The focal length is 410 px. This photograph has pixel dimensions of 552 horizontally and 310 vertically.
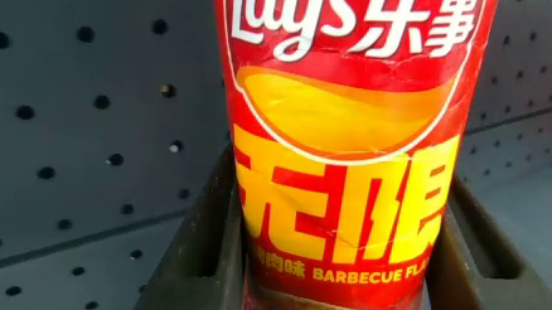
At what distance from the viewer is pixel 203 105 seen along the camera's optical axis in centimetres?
17.3

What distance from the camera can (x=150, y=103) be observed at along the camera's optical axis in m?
0.163

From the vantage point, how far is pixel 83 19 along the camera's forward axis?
14.0 cm

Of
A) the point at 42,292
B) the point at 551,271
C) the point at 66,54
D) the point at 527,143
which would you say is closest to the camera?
the point at 66,54

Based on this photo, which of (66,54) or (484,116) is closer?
(66,54)

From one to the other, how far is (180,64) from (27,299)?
12.0 centimetres

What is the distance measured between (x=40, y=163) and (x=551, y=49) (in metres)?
0.285

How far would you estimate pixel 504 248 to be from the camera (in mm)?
77

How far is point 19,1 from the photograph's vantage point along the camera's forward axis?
13.1 cm

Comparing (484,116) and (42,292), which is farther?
(484,116)

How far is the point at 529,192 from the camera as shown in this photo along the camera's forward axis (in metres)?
0.295

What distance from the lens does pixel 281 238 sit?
7.9cm

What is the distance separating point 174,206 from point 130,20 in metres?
0.082

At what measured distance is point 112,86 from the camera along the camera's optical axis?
0.154 metres

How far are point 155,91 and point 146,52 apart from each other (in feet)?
0.050

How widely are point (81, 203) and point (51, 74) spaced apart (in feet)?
0.175

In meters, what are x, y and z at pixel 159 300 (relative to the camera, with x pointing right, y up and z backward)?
(-0.019, -0.025, -0.069)

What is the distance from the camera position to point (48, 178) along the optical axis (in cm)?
16.0

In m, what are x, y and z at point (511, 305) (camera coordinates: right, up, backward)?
(0.040, -0.025, -0.066)

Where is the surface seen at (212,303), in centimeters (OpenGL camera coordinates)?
(-1.1, -2.5, -6.9)

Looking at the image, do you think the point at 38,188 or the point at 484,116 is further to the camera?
the point at 484,116

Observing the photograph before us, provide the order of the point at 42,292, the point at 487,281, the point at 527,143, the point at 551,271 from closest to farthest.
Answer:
1. the point at 487,281
2. the point at 42,292
3. the point at 551,271
4. the point at 527,143

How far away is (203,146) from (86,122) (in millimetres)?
47
